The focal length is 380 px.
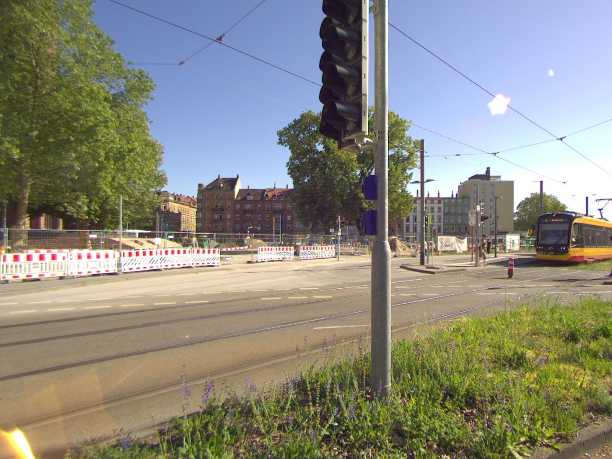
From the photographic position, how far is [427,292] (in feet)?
33.2

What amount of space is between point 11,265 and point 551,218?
32.3 metres

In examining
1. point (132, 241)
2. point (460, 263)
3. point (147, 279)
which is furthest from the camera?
point (132, 241)

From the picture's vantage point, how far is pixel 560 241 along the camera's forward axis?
77.3 feet

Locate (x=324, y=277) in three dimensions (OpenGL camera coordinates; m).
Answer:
(0.73, -1.75, -14.10)

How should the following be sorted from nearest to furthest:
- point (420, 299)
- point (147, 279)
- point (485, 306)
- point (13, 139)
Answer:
point (485, 306) < point (420, 299) < point (147, 279) < point (13, 139)

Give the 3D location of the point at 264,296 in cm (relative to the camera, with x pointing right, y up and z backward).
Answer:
(-105, -163, -960)

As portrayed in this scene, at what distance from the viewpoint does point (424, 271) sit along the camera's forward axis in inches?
675

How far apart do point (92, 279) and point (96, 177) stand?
1669 centimetres

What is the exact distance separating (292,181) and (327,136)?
53.1m

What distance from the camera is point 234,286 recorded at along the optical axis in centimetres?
1175

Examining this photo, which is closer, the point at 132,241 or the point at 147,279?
the point at 147,279

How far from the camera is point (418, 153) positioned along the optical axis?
22.2 metres

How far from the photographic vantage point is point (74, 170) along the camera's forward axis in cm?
2740

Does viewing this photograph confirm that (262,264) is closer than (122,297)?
No

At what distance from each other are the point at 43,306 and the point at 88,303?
0.84 m

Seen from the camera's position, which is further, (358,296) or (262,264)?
(262,264)

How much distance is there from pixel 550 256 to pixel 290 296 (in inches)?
849

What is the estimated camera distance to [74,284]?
13.3 metres

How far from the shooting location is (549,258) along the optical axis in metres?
24.2

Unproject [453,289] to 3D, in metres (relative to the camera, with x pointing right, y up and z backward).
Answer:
(4.39, -1.71, -10.99)

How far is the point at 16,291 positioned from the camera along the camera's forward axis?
1132 centimetres

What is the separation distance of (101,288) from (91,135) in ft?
60.9
